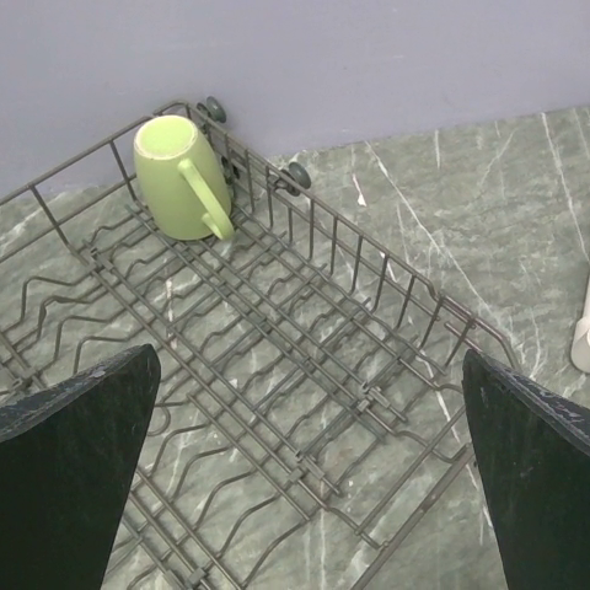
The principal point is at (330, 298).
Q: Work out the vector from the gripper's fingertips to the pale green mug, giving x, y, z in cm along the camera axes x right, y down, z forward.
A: [-13.1, -12.5, 33.1]
